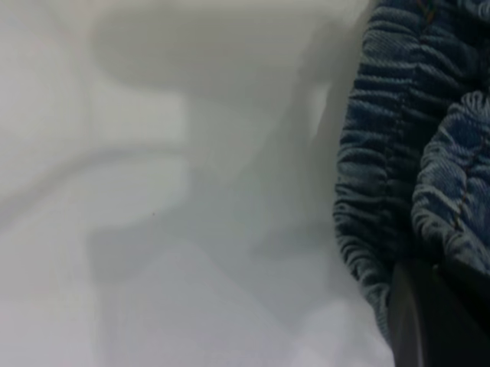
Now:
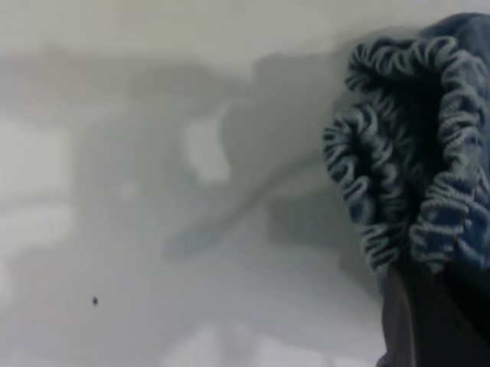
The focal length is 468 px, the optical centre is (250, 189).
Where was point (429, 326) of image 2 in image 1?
on the gripper
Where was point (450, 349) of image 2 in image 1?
on the gripper
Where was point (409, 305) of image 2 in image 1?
on the gripper
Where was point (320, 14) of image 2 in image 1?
out of view
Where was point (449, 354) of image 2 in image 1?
on the gripper
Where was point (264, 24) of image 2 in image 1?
out of view
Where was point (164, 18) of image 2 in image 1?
out of view
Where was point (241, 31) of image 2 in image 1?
out of view
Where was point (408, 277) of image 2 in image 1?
on the gripper
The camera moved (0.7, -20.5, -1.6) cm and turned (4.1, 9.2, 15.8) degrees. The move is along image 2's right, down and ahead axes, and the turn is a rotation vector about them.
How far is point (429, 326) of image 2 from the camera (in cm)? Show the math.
In image 1: it moves with the camera, so can't triangulate
Estimated depth ≈ 9.3 cm
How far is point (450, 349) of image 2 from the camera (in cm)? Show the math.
In image 1: it moves with the camera, so can't triangulate
Estimated depth ≈ 8.6 cm
